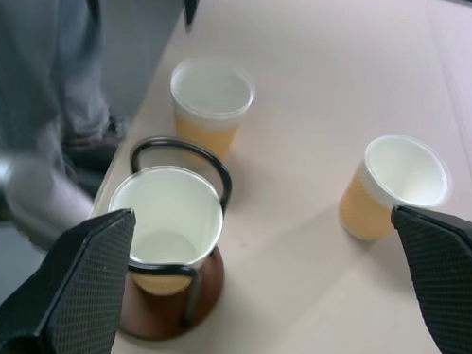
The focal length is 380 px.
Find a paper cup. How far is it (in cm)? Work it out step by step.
Location: (401, 171)
Edge pixels: (339, 210), (436, 156)
Size in pixels = sqrt((436 - 339)^2 + (210 - 156)^2) = 111 px
Actual size ≈ 9.5 cm
Distance = focal length * actual size / size in pixels = 380 * 9.5 / 111 = 32.5 cm
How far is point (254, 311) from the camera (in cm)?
30.7
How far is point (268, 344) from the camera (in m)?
0.29
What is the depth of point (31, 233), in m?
0.45
